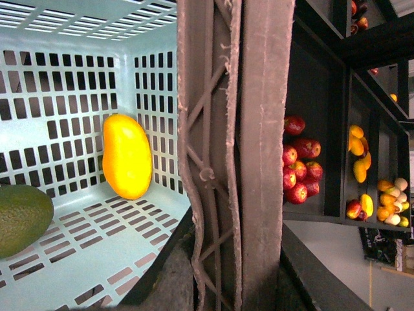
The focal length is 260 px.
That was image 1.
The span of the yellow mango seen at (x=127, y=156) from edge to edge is 5.9 centimetres.
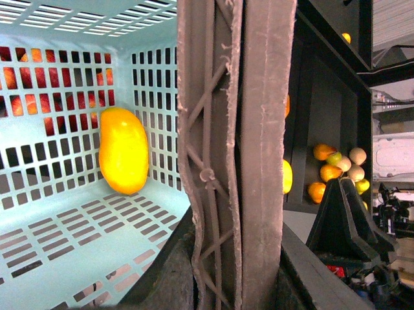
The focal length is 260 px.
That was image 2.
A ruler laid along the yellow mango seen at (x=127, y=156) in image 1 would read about 10.5 centimetres.
